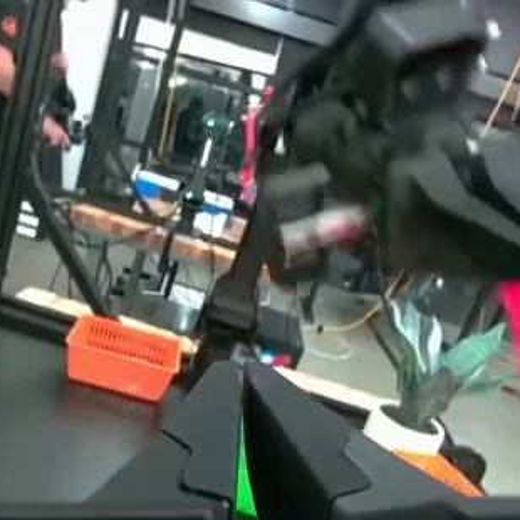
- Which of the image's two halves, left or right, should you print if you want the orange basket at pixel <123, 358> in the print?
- Left.
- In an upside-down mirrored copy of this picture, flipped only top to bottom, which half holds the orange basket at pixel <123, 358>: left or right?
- Left.
